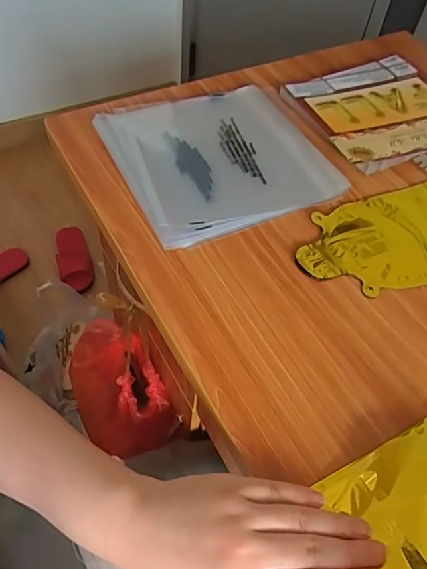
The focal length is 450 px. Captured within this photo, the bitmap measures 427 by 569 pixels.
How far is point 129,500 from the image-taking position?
0.274 m

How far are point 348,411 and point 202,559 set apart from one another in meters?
0.153

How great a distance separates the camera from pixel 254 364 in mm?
353

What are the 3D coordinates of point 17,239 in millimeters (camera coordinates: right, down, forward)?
(-662, -147, 1519)

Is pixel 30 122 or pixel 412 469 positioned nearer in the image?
pixel 412 469

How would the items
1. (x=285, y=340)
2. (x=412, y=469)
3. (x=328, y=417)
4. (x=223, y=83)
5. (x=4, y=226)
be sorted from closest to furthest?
1. (x=412, y=469)
2. (x=328, y=417)
3. (x=285, y=340)
4. (x=223, y=83)
5. (x=4, y=226)

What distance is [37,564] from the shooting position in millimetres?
402

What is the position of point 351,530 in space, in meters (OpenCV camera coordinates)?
(0.088, 0.157, 0.269)

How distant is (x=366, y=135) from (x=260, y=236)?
196mm

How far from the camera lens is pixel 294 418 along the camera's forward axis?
12.85 inches

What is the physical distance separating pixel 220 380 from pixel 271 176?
0.789 ft

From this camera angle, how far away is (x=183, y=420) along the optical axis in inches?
23.23

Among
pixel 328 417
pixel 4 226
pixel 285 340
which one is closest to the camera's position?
pixel 328 417

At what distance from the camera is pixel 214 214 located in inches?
17.58

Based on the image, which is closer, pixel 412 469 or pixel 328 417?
pixel 412 469

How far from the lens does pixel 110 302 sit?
0.510 m

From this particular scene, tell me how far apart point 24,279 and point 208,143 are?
104.8cm

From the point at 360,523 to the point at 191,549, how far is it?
11.1cm

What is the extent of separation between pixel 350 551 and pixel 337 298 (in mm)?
207

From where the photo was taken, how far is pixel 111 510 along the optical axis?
0.275 meters

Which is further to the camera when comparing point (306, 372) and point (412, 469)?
point (306, 372)

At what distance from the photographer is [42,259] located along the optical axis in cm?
152.3

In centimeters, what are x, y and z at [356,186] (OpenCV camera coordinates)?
(14.9, -9.9, 48.5)
